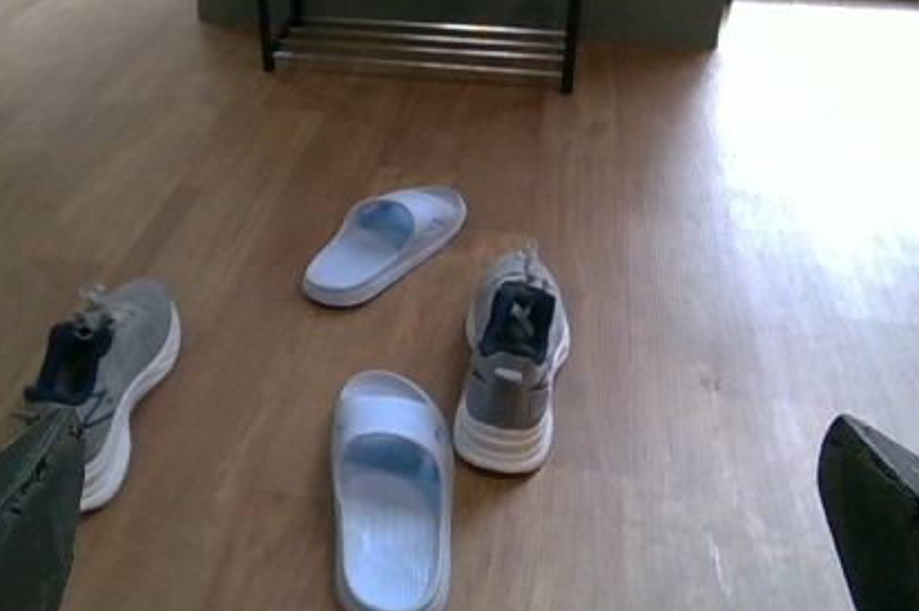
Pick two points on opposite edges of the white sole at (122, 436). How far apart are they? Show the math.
Physical span ≈ 19.3 cm
Endpoints: (85, 512), (180, 323)
Span in the image = √((180 − 85)² + (512 − 323)²) = 212 px
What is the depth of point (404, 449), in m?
0.733
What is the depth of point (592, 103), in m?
1.390
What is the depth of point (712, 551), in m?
0.693
